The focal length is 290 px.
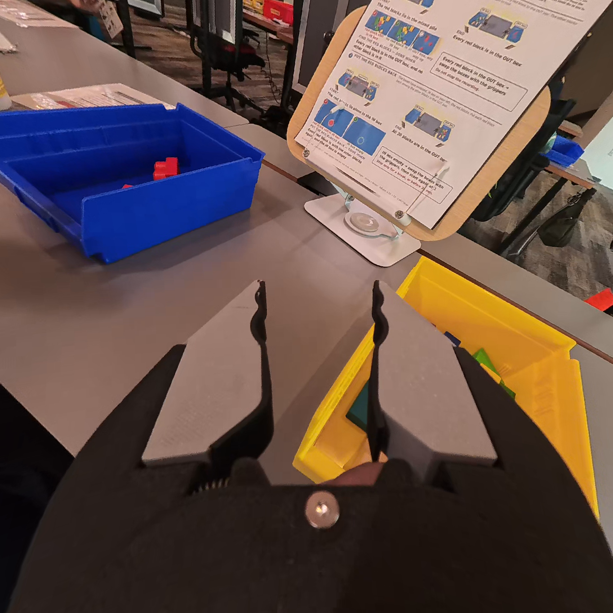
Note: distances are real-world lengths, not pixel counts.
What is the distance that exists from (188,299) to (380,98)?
1.335 ft

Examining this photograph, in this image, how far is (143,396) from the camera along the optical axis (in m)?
0.076

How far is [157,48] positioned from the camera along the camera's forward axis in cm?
388.4

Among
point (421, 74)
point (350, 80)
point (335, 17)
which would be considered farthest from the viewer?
point (335, 17)

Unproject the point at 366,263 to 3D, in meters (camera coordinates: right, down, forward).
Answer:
(0.110, -0.076, 0.524)

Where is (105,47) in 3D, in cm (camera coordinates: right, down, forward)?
(-64.3, -83.1, 97.9)

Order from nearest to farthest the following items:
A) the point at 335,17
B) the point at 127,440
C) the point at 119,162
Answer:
1. the point at 127,440
2. the point at 119,162
3. the point at 335,17

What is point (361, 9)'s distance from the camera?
17.50 inches

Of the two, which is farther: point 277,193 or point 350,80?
point 277,193

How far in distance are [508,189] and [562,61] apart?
5.188ft

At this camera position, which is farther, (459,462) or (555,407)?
(555,407)

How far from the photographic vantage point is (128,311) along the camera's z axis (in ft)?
1.161

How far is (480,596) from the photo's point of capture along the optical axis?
39 millimetres

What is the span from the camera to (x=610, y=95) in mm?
4598

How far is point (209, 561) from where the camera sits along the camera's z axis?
44mm

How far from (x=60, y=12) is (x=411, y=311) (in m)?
2.427

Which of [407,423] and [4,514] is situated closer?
[407,423]

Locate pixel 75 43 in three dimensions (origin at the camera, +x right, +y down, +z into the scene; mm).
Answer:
(-702, -801, 934)

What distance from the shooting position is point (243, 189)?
19.71 inches

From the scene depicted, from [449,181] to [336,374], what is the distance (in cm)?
31.1

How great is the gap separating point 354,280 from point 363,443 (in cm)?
26.5

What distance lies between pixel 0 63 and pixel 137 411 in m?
1.100

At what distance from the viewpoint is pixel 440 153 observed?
40.4 cm
